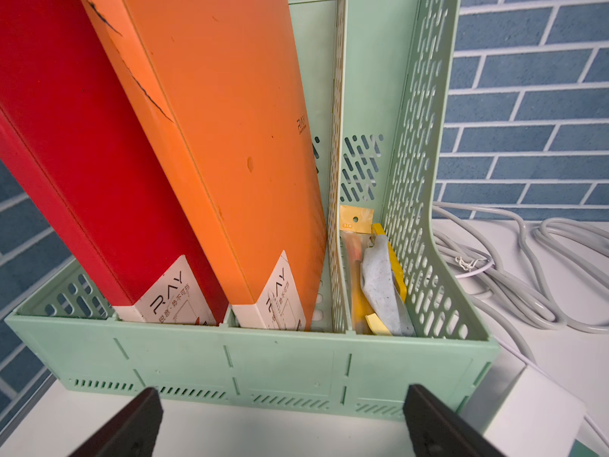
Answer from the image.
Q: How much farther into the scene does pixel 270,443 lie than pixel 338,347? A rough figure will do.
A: about 1in
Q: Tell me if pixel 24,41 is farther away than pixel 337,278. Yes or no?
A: no
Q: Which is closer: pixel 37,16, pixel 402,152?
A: pixel 37,16
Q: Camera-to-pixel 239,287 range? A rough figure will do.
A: about 6in
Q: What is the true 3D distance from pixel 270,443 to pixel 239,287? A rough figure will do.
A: about 5in
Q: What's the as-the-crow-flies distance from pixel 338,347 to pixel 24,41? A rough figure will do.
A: about 9in
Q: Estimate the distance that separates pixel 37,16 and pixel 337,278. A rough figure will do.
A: about 10in
